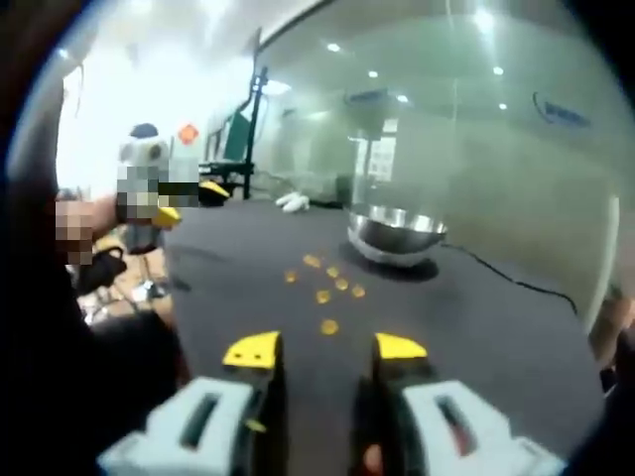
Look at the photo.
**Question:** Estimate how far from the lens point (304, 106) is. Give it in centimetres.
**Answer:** 107.2 cm.

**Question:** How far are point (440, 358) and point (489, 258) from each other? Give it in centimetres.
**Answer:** 50.8 cm.

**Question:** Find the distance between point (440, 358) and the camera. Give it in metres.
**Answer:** 0.163 m.

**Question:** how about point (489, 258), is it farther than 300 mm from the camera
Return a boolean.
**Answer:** True

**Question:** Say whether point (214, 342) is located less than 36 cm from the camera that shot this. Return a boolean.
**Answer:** True

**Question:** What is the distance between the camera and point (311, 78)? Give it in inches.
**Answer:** 39.0 in.

